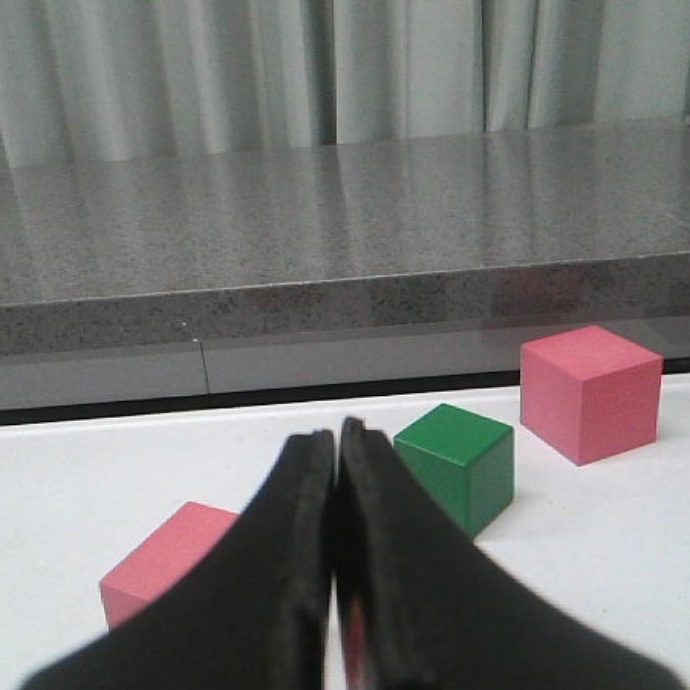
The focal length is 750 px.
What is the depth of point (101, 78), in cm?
105.4
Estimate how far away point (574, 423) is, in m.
0.449
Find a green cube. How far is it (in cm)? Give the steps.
Location: (459, 464)
Edges: (428, 412), (509, 503)
Span in the image = sqrt((509 - 428)^2 + (503 - 412)^2) = 122 px
Real span ≈ 6.6 cm
Depth = focal length * real span / span in the image = 750 * 6.6 / 122 = 40.6 cm
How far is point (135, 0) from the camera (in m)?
1.053
